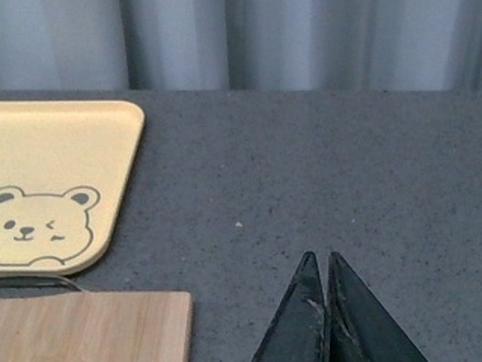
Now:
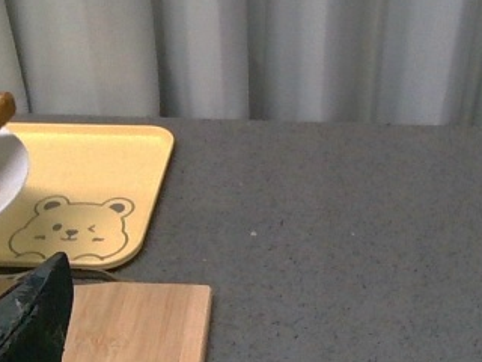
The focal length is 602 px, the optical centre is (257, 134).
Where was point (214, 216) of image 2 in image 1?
[193, 205]
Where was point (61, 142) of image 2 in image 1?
[16, 123]
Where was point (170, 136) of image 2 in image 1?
[140, 112]
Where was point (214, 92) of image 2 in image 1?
[189, 64]
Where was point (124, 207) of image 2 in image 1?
[88, 197]
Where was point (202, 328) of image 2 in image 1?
[181, 346]
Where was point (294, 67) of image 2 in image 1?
[278, 29]
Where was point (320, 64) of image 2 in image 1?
[307, 25]
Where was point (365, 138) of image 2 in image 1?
[360, 107]
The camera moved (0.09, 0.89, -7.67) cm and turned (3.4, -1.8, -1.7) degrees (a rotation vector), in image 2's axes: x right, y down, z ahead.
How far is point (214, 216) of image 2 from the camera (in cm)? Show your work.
Same point in image 1: (193, 205)
Lens distortion: small
Corrected for the turn = (193, 205) rotated by (-3.4, 1.8, 1.7) degrees = (209, 240)
Parallax in y = 240 - 216 = 24 px
Pixels from centre = 240 - 134 = 106 px
Depth = (focal length * move down - pixels from centre * move ahead) / parallax = (602 * 0.89 - 106 * (-7.67)) / 24 = (535.78 - (-813.02)) / 24 = 1348.8 / 24 = 56.2 cm
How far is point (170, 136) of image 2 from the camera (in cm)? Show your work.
Same point in image 1: (140, 112)
Lens distortion: small
Corrected for the turn = (140, 112) rotated by (-3.4, 1.8, 1.7) degrees = (160, 145)
Parallax in x = 160 - 170 = -10 px
Pixels from centre = 160 - 257 = -97 px
Depth = (focal length * move right - pixels from centre * move ahead) / parallax = (602 * 0.09 - (-97) * (-7.67)) / (-10) = (54.18 - 743.99) / (-10) = -689.81 / (-10) = 69.0 cm
